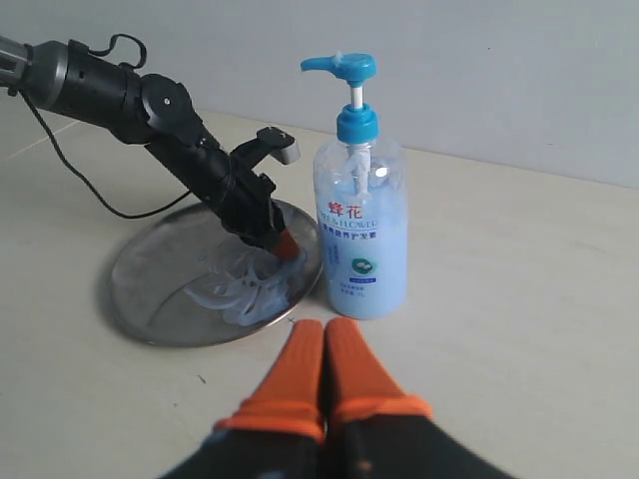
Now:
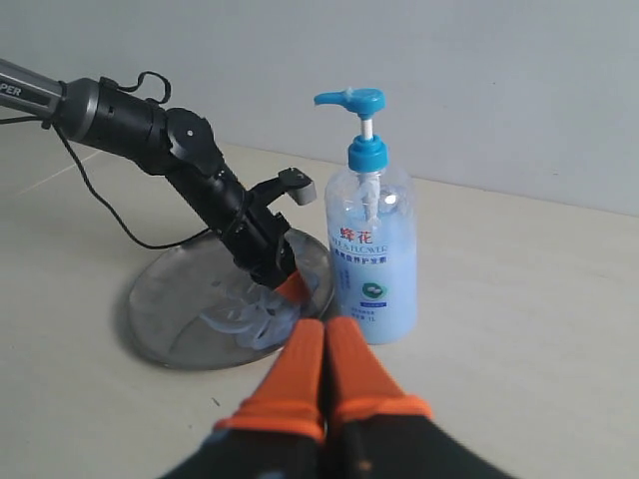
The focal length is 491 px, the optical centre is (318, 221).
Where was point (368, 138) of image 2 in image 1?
[358, 107]
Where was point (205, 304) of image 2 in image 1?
[190, 280]
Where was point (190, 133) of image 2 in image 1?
[166, 101]
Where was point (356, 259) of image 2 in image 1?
[346, 235]
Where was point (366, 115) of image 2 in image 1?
[356, 82]
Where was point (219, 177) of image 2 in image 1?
[200, 145]
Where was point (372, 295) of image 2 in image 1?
[362, 271]
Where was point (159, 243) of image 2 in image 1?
[138, 213]
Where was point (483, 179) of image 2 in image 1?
[476, 149]
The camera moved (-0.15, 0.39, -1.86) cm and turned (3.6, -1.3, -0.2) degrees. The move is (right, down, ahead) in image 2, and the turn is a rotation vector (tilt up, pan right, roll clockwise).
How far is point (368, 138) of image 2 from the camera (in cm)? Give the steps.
Match in image 1: (358, 107)
Lens distortion: small
Corrected for the turn = (358, 107) rotated by (-3.6, 1.3, 0.2) degrees = (369, 139)
Shift in x = 369 - 368 = 1 px, too small to triangulate
Estimated depth ≈ 43.3 cm
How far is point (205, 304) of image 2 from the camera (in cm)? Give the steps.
Match in image 1: (190, 280)
Lens distortion: small
Corrected for the turn = (190, 280) rotated by (-3.6, 1.3, 0.2) degrees = (200, 311)
Shift in y = 311 - 304 = 7 px, too small to triangulate
Estimated depth ≈ 60.5 cm
